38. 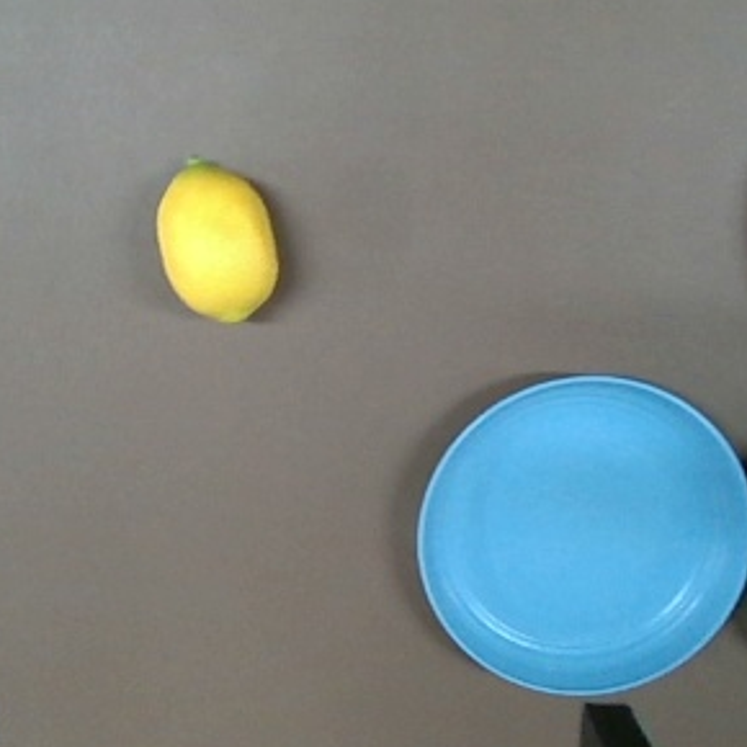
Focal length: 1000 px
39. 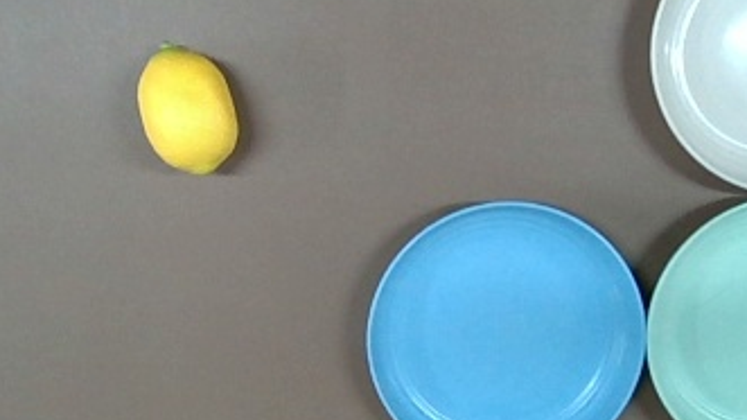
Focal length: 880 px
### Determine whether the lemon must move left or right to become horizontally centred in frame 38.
Right.

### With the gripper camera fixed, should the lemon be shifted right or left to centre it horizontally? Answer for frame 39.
Right.

